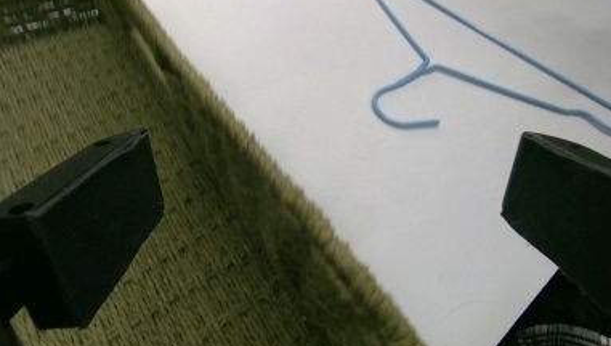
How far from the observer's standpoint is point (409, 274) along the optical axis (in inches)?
8.54

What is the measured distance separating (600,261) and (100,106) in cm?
30.7

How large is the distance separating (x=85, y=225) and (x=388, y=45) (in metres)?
0.352

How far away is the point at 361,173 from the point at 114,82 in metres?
0.215

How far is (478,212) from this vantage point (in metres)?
0.250

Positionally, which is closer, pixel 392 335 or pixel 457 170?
pixel 392 335

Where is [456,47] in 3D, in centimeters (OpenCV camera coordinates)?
(16.2, -13.5, 37.0)

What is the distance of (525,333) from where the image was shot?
8.11 inches

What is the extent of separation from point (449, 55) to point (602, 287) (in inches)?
13.50

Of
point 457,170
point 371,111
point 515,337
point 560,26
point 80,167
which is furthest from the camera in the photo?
point 560,26

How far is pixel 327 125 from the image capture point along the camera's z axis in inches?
11.23

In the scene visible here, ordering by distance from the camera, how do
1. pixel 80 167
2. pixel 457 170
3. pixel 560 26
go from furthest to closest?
1. pixel 560 26
2. pixel 457 170
3. pixel 80 167

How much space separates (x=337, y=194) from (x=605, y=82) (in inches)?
13.17

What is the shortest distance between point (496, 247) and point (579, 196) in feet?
0.623

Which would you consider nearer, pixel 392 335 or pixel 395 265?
pixel 392 335

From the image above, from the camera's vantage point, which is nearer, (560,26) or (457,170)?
(457,170)

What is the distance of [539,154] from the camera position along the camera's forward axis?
0.076 metres

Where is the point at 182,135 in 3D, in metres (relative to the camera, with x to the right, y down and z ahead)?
(-0.089, -0.027, 0.254)

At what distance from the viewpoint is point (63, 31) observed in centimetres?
31.9

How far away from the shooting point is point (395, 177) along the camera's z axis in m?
0.262

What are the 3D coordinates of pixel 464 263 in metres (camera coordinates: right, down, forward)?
(0.104, 0.060, 0.225)

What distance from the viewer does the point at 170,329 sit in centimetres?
18.6

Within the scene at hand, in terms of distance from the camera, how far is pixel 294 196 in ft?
0.330
